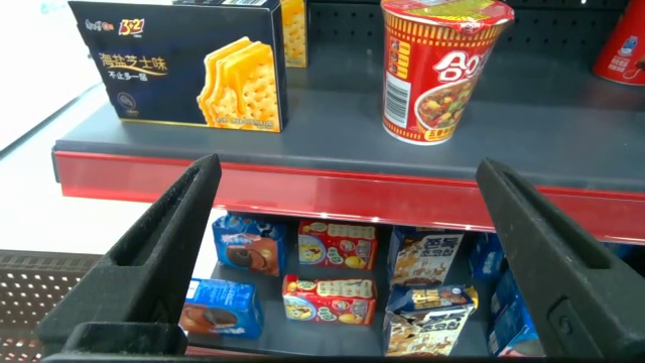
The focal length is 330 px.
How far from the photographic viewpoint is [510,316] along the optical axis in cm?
44.4

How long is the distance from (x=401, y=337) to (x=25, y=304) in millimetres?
383

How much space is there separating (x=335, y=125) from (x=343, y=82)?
0.08 m

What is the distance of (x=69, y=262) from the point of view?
8.82 inches

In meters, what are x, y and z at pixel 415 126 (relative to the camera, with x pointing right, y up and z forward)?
(0.062, 0.041, 0.221)

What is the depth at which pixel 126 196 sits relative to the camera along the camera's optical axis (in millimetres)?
236

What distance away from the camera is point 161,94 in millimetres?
231

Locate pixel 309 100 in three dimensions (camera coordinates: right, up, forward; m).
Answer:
(-0.011, 0.073, 0.279)

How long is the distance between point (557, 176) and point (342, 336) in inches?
15.21

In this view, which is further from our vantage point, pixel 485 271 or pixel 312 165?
pixel 485 271

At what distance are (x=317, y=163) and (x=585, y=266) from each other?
6.11 inches

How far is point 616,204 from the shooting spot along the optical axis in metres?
0.21

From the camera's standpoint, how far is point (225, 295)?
1.488 feet

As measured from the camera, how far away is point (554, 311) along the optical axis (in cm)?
8.2

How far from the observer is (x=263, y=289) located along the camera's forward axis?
542mm

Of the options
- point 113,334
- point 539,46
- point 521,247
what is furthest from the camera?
point 539,46

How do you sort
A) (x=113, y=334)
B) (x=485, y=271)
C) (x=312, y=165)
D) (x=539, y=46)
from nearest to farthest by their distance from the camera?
(x=113, y=334) < (x=312, y=165) < (x=539, y=46) < (x=485, y=271)

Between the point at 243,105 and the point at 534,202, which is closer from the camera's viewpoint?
the point at 534,202

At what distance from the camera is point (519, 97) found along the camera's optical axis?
1.011 feet

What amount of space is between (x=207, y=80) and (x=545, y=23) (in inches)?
16.12

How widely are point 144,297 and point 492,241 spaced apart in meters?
0.56

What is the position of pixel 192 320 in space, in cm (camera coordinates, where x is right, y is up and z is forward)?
(-18.8, -19.2, 47.5)
